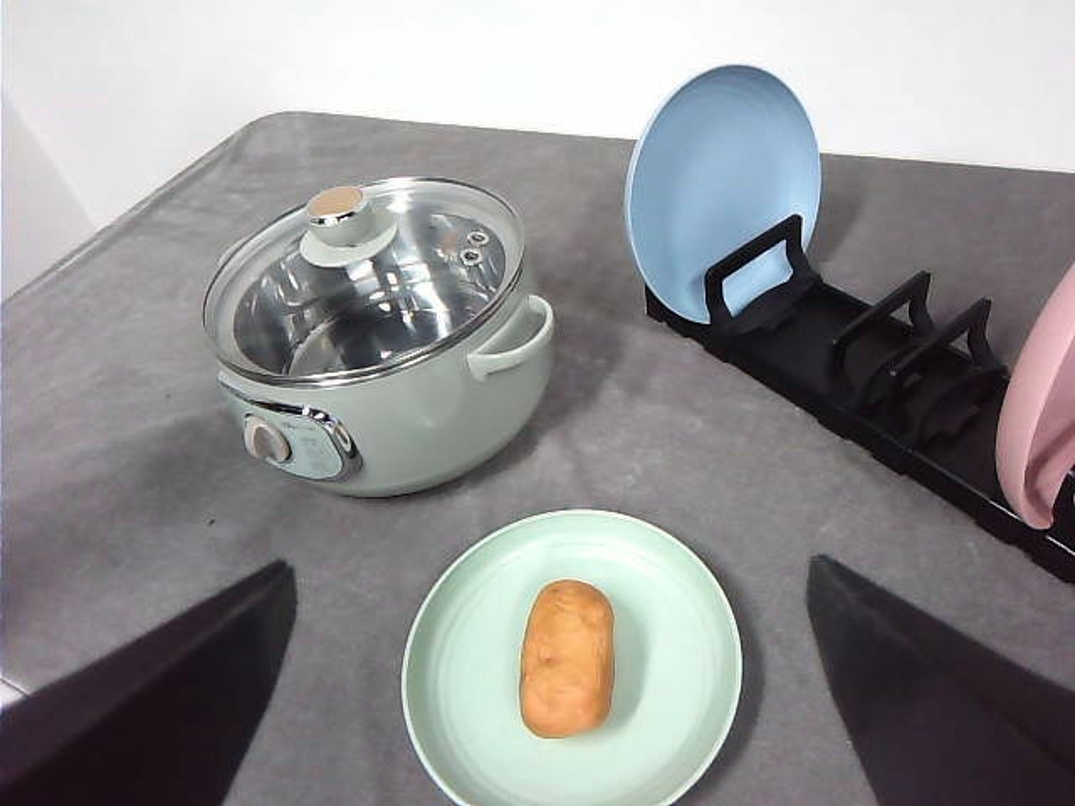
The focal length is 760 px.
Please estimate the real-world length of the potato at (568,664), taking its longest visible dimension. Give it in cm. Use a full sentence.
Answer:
A ruler laid along the potato at (568,664) would read about 8.7 cm.
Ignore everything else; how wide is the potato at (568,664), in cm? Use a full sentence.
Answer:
Edge to edge, the potato at (568,664) spans 5.1 cm.
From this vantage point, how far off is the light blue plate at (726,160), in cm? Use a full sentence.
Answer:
Measured from the camera, the light blue plate at (726,160) is 62.8 cm away.
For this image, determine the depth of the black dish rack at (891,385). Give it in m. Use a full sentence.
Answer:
The camera is separated from the black dish rack at (891,385) by 0.541 m.
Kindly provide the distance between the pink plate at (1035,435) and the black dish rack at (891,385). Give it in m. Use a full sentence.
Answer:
Measured in 3D, the distance from the pink plate at (1035,435) to the black dish rack at (891,385) is 0.141 m.
